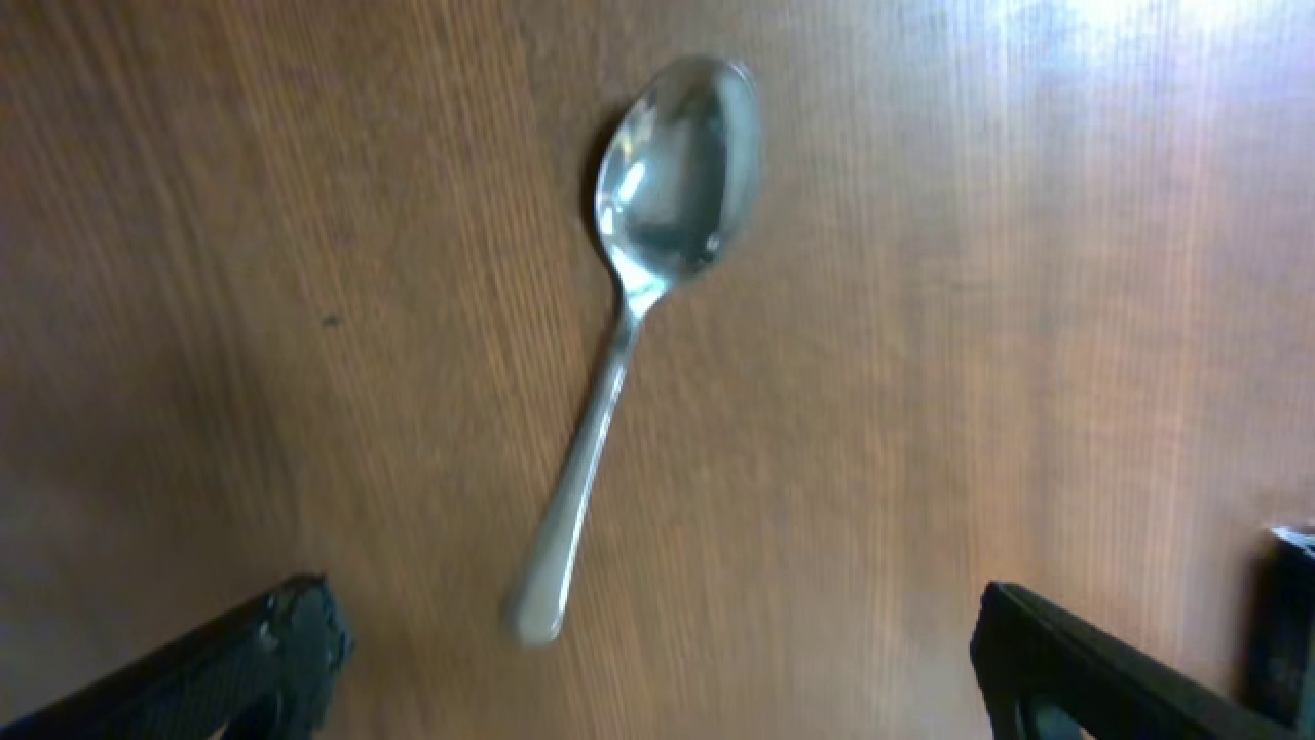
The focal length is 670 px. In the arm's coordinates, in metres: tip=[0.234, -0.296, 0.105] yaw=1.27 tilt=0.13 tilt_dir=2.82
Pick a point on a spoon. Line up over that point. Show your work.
Spoon: at (679, 173)
Going straight down, the gripper lands at: (652, 371)
Offset right in the picture: about 0.007 m
Offset up in the picture: about 0.059 m
Picture right, in the arm's axes = (cos(yaw), sin(yaw)) = (cos(1.27), sin(1.27)) = (0.296, 0.955)
Picture up, in the arm's axes = (-sin(yaw), cos(yaw)) = (-0.955, 0.296)
Move = offset right * picture right + offset up * picture up = 0.007 * (0.296, 0.955) + 0.059 * (-0.955, 0.296) = (-0.054, 0.024) m
New position = tip + move = (0.234, -0.296) + (-0.054, 0.024) = (0.180, -0.272) m
Length of the move = sqrt((-0.054)^2 + 0.024^2) = 0.059 m
Already lined up (within 0.02 m)? 0.059 >= 0.02, so no
